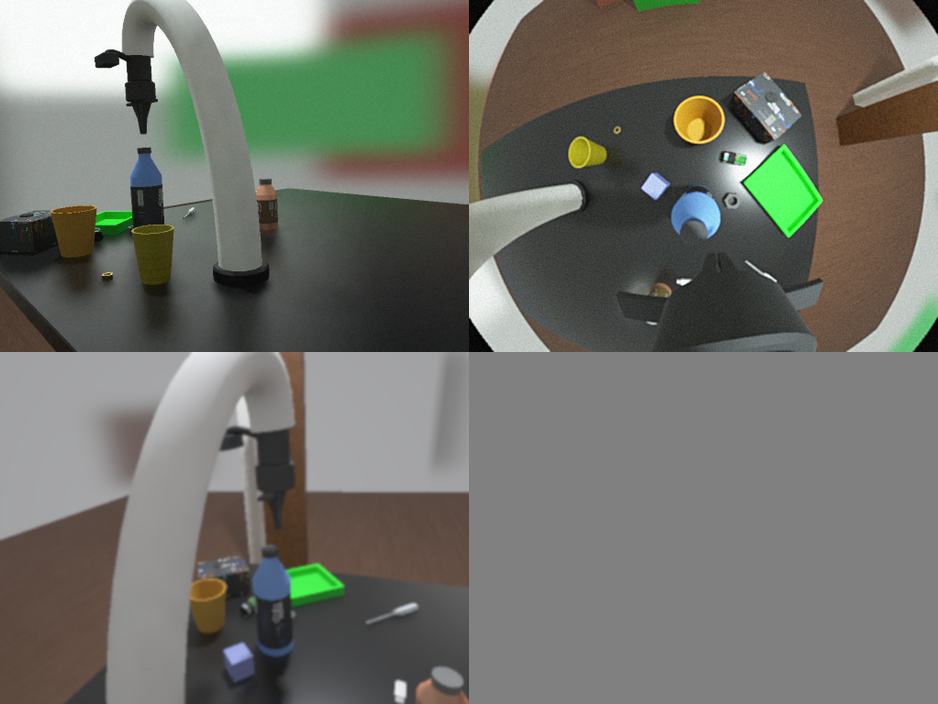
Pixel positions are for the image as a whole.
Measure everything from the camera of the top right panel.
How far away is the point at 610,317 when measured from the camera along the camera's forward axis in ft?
1.285

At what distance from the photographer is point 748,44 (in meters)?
1.138

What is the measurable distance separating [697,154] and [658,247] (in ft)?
0.798

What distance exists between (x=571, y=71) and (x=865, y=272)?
4224 millimetres

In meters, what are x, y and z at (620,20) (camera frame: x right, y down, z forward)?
(-0.882, -1.652, 1.110)

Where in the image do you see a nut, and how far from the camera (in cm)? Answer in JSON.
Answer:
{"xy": [737, 200], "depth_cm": 37.0}

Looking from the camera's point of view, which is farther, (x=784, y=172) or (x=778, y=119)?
(x=784, y=172)

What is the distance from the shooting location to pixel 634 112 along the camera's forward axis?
0.372m

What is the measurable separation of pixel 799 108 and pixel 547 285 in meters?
1.114

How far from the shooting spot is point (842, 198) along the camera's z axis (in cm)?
119.1

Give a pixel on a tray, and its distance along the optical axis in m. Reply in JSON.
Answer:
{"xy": [783, 190], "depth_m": 0.378}

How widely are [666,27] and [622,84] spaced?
71.2cm

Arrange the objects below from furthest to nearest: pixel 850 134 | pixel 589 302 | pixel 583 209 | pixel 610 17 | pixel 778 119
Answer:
pixel 610 17 > pixel 850 134 > pixel 589 302 > pixel 583 209 > pixel 778 119

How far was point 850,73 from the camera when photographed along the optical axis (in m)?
1.150

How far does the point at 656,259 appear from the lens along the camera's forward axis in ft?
1.260

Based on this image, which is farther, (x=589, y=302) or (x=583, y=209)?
(x=589, y=302)

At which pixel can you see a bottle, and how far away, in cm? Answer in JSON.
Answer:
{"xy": [695, 209], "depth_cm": 20.6}

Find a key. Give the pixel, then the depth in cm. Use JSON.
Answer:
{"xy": [772, 100], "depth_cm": 30.5}

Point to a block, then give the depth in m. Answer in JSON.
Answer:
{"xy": [655, 185], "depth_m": 0.339}

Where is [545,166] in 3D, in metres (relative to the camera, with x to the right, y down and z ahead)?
(-0.500, -0.028, 0.373)

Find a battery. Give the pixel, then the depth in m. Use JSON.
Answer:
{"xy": [735, 159], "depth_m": 0.352}

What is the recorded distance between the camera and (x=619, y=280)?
38.6 centimetres

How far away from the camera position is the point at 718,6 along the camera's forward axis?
3.664 ft
